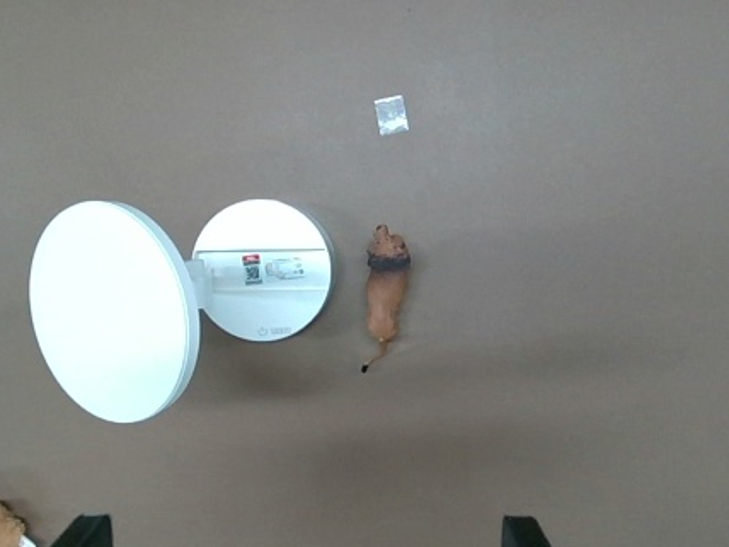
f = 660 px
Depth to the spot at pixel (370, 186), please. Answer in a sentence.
From the lens, the spot at pixel (370, 186) is about 22.1 inches away.
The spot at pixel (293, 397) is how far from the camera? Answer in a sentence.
The spot at pixel (293, 397) is at a depth of 22.8 inches.
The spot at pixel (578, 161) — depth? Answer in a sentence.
The spot at pixel (578, 161) is at a depth of 21.5 inches.
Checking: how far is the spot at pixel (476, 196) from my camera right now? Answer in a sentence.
The distance from the camera to the spot at pixel (476, 196) comes out to 21.8 inches.
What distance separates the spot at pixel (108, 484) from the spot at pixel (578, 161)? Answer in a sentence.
Going straight from the spot at pixel (108, 484) to the spot at pixel (578, 161) covers 19.9 inches.
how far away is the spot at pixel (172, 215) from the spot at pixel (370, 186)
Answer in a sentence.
The distance of the spot at pixel (370, 186) from the spot at pixel (172, 215) is about 6.9 inches.
